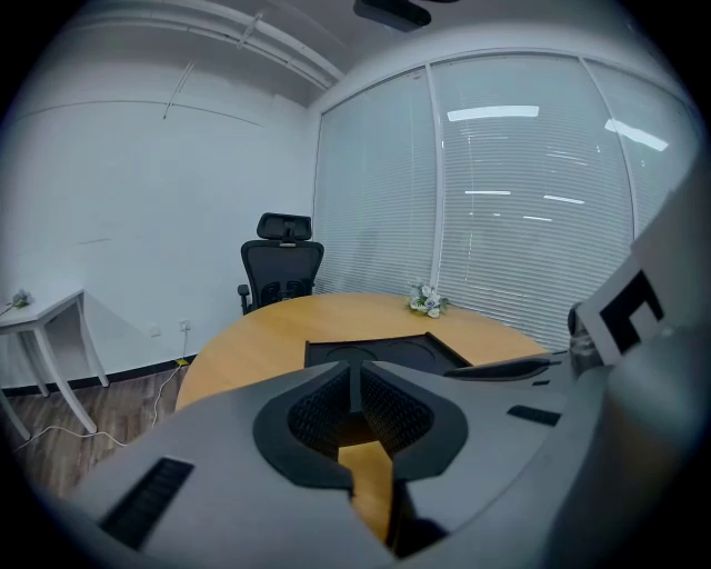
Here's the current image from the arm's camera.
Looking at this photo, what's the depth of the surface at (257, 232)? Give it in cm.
85.4 cm.

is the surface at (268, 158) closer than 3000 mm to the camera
Yes.

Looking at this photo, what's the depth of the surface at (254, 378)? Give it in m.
0.247 m.

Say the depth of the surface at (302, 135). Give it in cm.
134.2 cm.

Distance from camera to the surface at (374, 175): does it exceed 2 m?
No.

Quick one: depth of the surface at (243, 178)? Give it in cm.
108.8 cm.

